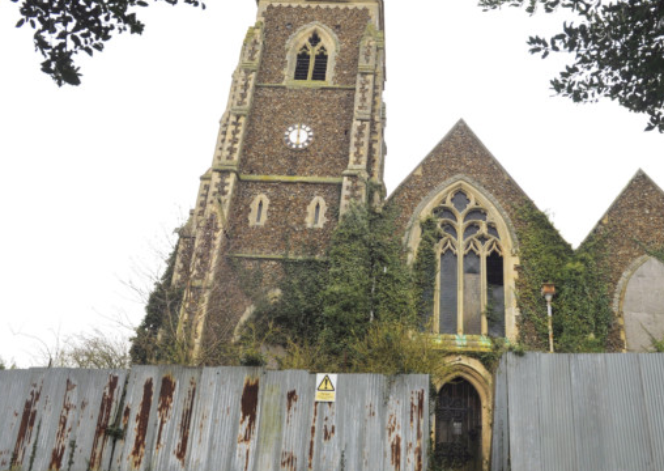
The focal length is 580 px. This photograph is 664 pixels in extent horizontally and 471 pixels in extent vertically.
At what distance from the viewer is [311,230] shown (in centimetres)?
2021

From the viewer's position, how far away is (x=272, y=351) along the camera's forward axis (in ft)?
60.8

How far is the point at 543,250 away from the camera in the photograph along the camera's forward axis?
61.0 feet

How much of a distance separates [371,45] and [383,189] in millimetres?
6652

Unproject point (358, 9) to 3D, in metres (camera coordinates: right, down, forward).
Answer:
(1.17, -9.81, 24.98)

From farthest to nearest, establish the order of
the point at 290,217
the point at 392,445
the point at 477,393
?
1. the point at 290,217
2. the point at 477,393
3. the point at 392,445

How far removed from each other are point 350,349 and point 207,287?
5.10 meters

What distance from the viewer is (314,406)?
11.4 m

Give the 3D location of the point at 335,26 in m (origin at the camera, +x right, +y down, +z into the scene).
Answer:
(0.14, -8.96, 24.73)

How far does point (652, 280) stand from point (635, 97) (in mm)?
12498

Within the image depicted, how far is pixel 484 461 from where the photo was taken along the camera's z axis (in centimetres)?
1576

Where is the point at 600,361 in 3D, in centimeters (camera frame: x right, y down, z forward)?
(490, 230, 1046)

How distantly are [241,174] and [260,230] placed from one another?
2427 millimetres

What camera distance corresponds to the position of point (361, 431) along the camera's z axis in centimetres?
1110

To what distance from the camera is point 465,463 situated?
51.8 ft

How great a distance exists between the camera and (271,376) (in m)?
11.7

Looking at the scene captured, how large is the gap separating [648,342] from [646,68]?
1331 centimetres

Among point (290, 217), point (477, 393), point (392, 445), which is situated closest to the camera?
point (392, 445)

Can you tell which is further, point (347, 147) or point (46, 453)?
point (347, 147)

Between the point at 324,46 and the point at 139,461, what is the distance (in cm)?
1799

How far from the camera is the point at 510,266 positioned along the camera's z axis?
1868cm

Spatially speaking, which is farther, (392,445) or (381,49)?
(381,49)

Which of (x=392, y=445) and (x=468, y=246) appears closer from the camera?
(x=392, y=445)
